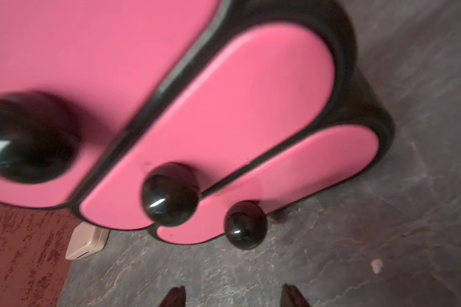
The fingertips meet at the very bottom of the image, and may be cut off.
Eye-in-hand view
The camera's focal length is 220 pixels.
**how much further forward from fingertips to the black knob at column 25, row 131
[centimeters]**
approximately 0.5 centimeters

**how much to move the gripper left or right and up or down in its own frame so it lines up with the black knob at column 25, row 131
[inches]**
2.6 inches left, 2.7 inches up

